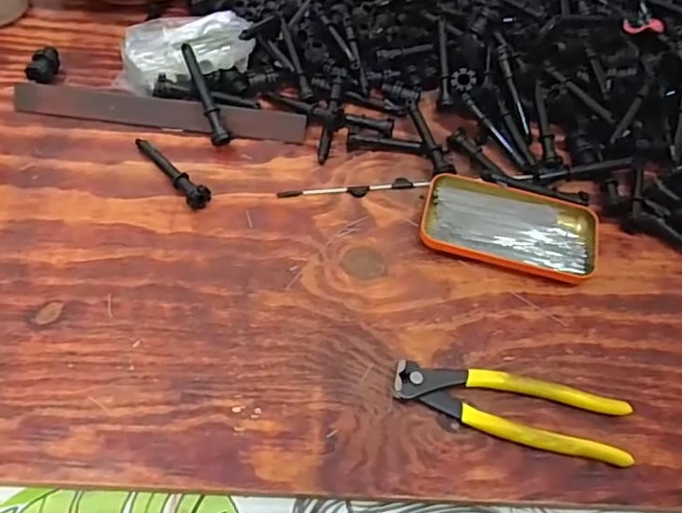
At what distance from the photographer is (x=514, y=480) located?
40.8 centimetres

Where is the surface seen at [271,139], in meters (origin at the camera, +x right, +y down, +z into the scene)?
(-0.065, -0.110, 0.566)

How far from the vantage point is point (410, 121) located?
58.5 cm

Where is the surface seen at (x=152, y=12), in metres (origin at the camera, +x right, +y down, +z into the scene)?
(-0.207, -0.267, 0.659)

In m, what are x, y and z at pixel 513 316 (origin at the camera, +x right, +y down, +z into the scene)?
(0.138, 0.048, 0.478)

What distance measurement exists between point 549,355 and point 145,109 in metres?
0.42

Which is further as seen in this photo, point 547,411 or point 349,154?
point 349,154

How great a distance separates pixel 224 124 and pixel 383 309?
0.23 metres

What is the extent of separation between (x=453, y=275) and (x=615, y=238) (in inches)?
6.33

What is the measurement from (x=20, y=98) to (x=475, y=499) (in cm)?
52.0

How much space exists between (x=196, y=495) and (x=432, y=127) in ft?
1.29

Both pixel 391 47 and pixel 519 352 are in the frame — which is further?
pixel 391 47

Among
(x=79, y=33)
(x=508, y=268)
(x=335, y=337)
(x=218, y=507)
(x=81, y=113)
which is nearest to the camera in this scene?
(x=218, y=507)

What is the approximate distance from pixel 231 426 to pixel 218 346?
6.1 cm

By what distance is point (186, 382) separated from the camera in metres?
0.43

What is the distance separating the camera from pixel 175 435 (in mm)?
406

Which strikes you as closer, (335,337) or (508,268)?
(335,337)

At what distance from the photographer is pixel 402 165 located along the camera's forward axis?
1.838 feet

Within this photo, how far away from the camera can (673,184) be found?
0.55 m

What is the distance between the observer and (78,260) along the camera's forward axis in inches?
18.78

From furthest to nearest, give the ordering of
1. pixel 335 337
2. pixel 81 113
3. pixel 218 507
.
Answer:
pixel 81 113 → pixel 335 337 → pixel 218 507

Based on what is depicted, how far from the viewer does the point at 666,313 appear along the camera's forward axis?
1.633 ft

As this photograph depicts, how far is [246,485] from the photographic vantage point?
39.4cm
